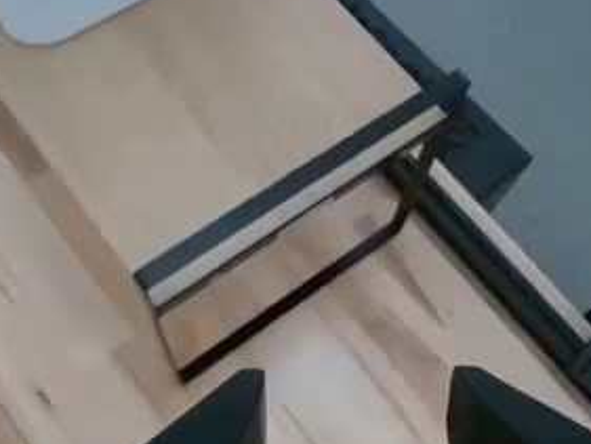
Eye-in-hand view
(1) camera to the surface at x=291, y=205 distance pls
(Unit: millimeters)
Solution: Roughly 333 mm from the viewpoint.
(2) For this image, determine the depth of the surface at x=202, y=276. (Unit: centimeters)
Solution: Maybe 32.1 cm.
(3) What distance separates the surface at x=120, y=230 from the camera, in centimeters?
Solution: I'd say 34.5 cm.
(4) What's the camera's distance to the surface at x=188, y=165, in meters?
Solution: That's 0.359 m.
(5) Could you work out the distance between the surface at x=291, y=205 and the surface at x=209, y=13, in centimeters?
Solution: Straight line: 13.9 cm.
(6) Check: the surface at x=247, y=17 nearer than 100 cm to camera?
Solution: Yes
